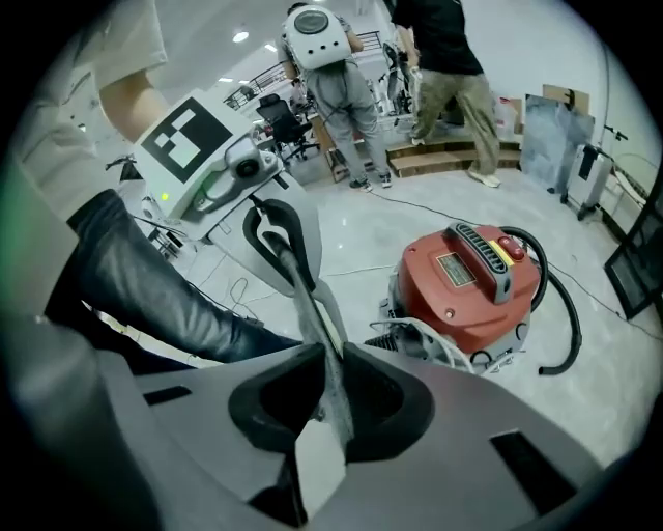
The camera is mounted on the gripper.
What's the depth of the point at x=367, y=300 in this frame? About 28.1 inches
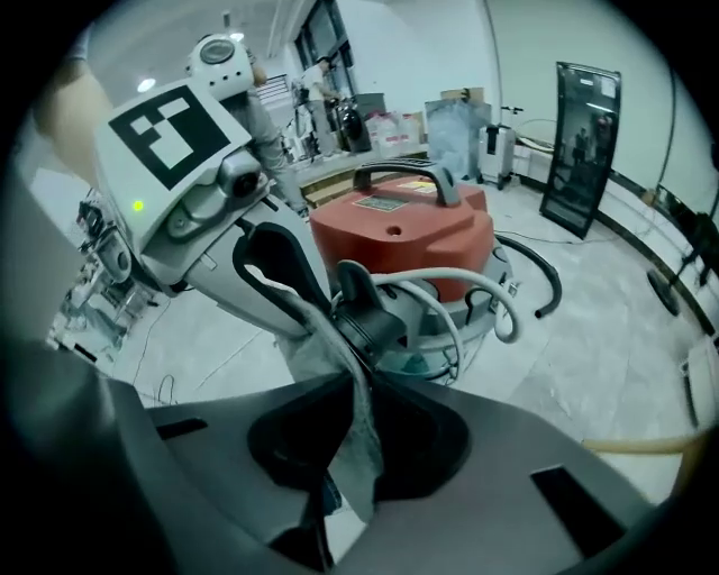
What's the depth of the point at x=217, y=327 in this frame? About 28.0 inches
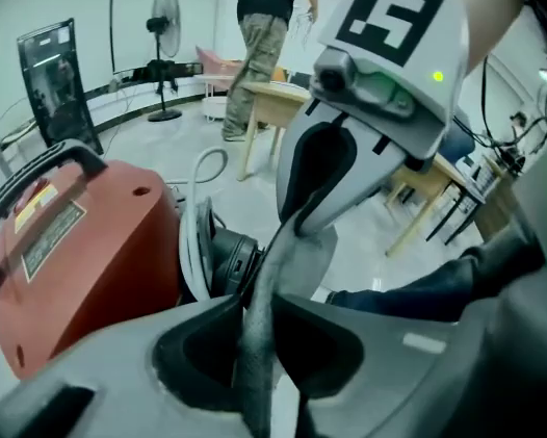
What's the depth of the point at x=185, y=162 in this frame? About 33.3 inches
